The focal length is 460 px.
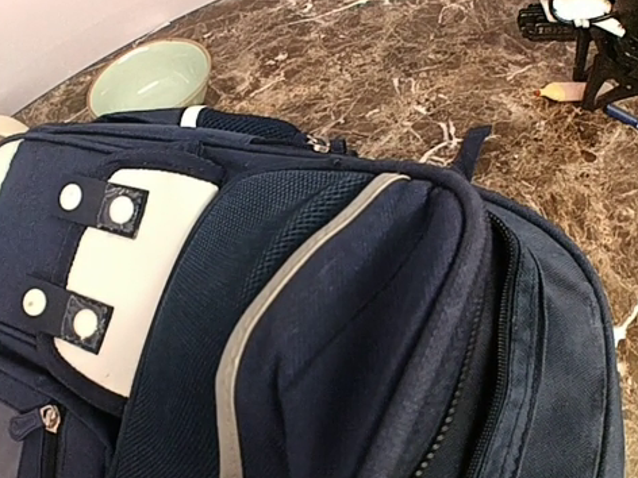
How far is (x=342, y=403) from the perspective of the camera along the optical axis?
106mm

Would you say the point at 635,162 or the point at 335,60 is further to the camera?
the point at 335,60

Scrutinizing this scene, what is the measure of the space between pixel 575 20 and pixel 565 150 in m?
0.124

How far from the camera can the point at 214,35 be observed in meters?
0.514

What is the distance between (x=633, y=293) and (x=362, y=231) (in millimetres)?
308

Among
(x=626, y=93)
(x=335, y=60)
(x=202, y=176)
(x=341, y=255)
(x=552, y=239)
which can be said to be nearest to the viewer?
(x=341, y=255)

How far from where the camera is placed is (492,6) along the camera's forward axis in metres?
0.522

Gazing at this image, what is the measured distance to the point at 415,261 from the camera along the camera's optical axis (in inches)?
4.74

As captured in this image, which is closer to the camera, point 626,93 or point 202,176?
point 202,176

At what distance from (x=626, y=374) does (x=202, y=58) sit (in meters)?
0.443

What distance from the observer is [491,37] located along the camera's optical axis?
486mm

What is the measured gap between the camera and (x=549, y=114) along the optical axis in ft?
1.376

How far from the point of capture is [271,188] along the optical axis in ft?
0.630

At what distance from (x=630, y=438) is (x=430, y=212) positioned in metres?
0.279

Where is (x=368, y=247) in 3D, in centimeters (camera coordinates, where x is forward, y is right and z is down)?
(13.2, 1.4, 0.2)

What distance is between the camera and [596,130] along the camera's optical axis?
0.407m

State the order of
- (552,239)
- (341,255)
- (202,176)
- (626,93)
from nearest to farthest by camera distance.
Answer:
(341,255)
(552,239)
(202,176)
(626,93)

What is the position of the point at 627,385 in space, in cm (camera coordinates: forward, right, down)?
(28.2, 23.2, 10.6)

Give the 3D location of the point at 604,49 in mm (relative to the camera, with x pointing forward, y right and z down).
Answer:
(341, 256, -175)

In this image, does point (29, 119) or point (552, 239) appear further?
point (29, 119)

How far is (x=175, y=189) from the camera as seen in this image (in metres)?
0.235

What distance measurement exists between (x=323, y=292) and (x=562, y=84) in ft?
1.392

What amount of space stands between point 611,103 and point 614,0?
0.107 metres
